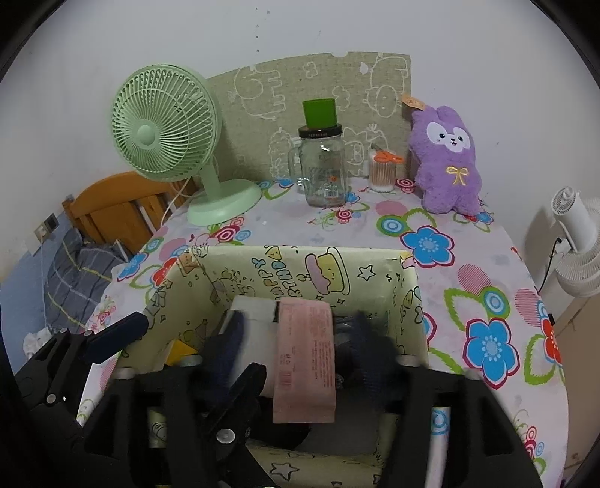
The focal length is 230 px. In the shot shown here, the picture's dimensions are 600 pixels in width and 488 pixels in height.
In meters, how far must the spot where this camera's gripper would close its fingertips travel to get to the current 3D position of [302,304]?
0.059

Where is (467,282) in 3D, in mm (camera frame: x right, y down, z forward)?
(213, 31, 233)

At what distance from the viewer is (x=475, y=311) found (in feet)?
0.663

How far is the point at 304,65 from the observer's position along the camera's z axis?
1.125 feet

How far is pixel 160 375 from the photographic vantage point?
0.215 ft

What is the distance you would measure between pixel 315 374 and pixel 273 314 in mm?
67

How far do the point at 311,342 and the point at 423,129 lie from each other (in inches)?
15.69

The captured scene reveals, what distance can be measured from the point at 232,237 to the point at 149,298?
17.3cm

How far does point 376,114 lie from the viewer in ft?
1.269

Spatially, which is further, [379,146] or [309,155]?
[379,146]

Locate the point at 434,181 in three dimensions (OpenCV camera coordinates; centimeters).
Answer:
(22.9, -12.7, 32.4)

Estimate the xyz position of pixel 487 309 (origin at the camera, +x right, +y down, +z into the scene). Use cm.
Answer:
(22.3, 6.1, 19.9)

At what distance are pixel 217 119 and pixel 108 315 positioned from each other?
0.356 meters

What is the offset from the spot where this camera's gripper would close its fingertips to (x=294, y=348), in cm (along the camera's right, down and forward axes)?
(-0.4, 2.5, 1.9)

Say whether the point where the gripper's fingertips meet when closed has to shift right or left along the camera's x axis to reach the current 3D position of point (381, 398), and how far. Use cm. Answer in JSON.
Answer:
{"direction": "right", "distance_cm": 2.7}

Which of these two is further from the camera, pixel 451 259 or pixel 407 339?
pixel 451 259

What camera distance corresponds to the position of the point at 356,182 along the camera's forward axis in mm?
463

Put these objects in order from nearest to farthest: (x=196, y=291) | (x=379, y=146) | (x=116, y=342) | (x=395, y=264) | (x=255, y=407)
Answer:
(x=255, y=407) < (x=116, y=342) < (x=395, y=264) < (x=196, y=291) < (x=379, y=146)

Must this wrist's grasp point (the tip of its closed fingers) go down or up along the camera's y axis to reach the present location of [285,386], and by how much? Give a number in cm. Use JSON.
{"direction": "down", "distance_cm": 4.2}

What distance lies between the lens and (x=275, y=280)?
19.4 cm

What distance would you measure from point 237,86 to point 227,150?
0.544 feet

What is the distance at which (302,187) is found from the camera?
48.0 centimetres

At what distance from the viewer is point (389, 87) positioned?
0.339 meters

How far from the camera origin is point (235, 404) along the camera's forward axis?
3.11 inches

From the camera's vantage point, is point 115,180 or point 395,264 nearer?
point 395,264

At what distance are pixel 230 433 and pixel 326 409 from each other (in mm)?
71

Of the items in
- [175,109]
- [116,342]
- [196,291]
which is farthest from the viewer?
[175,109]
